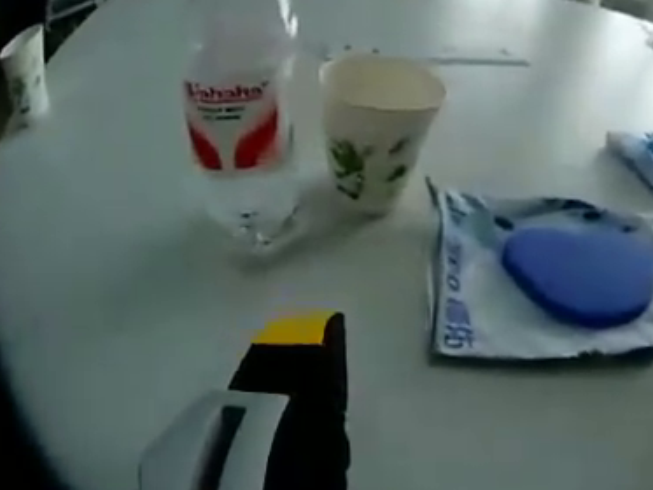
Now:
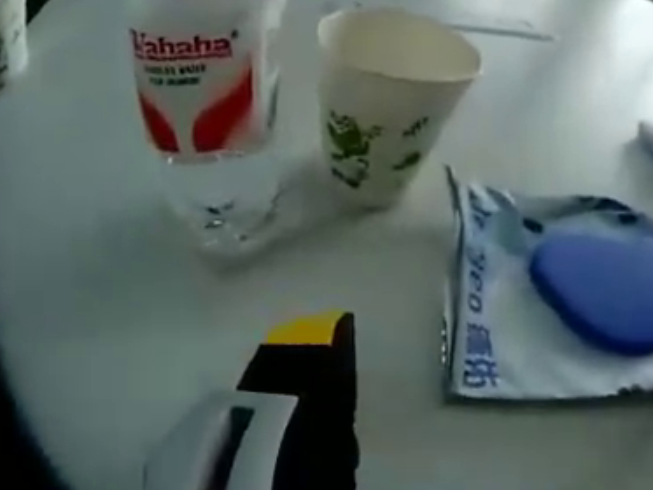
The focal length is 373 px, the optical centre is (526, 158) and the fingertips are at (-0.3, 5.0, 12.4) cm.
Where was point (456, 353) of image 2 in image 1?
[437, 322]
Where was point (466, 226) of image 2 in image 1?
[444, 223]
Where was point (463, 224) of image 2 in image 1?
[441, 222]
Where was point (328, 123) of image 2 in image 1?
[331, 147]
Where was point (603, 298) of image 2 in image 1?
[567, 280]
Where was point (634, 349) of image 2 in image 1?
[597, 322]
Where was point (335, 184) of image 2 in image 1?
[339, 197]
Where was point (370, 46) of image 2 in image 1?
[359, 86]
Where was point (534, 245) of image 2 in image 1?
[505, 239]
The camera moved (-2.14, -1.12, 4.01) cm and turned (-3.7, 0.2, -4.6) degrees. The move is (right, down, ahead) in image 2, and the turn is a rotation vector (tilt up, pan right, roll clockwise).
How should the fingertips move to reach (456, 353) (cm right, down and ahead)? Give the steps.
Same point in image 1: (437, 322)
Lens distortion: too large to triangulate
Depth by eye ≈ 12.6 cm
Right of the camera ≈ -2.7 cm
Down from the camera ≈ 7.4 cm
Offset = (right, down, depth) - fingertips = (-2.7, 7.4, 12.6) - (-0.3, 5.0, 12.4) = (-2.4, 2.4, 0.2) cm
Would the fingertips close on that exact spot? no
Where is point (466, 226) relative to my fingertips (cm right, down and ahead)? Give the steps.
Same point in image 1: (444, 223)
Lens distortion: small
Corrected for the turn = (444, 223) rotated by (3.7, -0.2, 4.6) degrees = (439, 192)
Shift in y = 192 - 226 = -34 px
Pixels from centre = 192 - 158 = 34 px
Depth = (focal length × move down - pixels from centre × move ahead) / shift = (373 × (-1.12) - 34 × 4.01) / (-34) = (-417.76 - 136.34) / (-34) = -554.1 / (-34) = 16.3 cm
Right of the camera = (x - centre x) × depth / focal length = (466 - 526) × 16.3 / 373 = -2.6 cm
Down from the camera = (y - centre y) × depth / focal length = (226 - 158) × 16.3 / 373 = 3.0 cm
Offset = (right, down, depth) - fingertips = (-2.6, 3.0, 16.3) - (-0.3, 5.0, 12.4) = (-2.3, -2.0, 3.9) cm
Would the fingertips close on that exact spot? no
